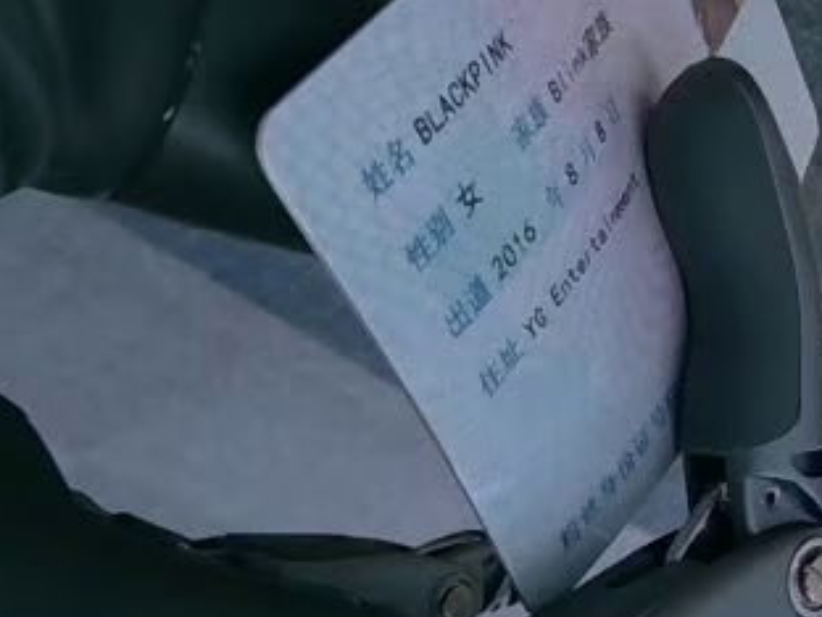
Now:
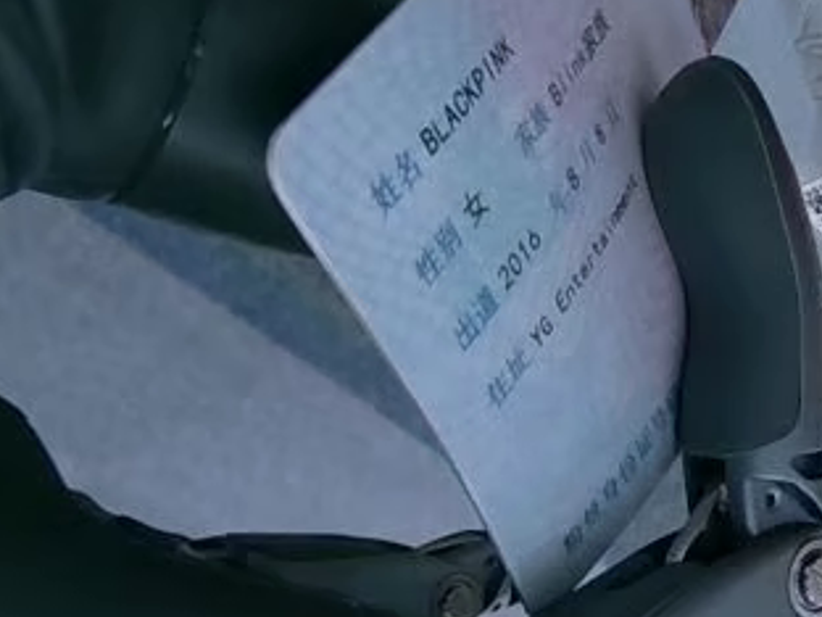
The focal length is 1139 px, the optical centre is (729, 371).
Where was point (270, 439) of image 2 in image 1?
[260, 407]
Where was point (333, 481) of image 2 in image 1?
[327, 445]
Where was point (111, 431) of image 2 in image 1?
[99, 411]
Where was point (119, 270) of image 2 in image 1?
[93, 243]
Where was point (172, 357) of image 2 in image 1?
[154, 330]
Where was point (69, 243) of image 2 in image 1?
[40, 220]
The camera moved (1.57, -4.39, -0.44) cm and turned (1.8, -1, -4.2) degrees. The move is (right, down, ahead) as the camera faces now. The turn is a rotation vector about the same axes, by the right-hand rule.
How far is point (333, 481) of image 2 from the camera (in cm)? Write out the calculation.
In image 1: (327, 445)
Lens distortion: small
Without the rotation = (327, 445) rotated by (-1.8, 1, 4.2) degrees = (343, 452)
Parallax in y = 452 - 481 = -29 px
Pixels from centre = 452 - 371 = 81 px
Depth = (focal length × move down - pixels from centre × move ahead) / parallax = (1139 × (-4.39) - 81 × (-0.44)) / (-29) = (-5000.21 - (-35.64)) / (-29) = -4964.57 / (-29) = 171.2 cm
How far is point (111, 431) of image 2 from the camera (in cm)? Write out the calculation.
In image 1: (99, 411)
Lens distortion: small
Without the rotation = (99, 411) rotated by (-1.8, 1, 4.2) degrees = (122, 401)
Parallax in y = 401 - 431 = -30 px
Pixels from centre = 401 - 371 = 30 px
Depth = (focal length × move down - pixels from centre × move ahead) / parallax = (1139 × (-4.39) - 30 × (-0.44)) / (-30) = (-5000.21 - (-13.2)) / (-30) = -4987.01 / (-30) = 166.2 cm
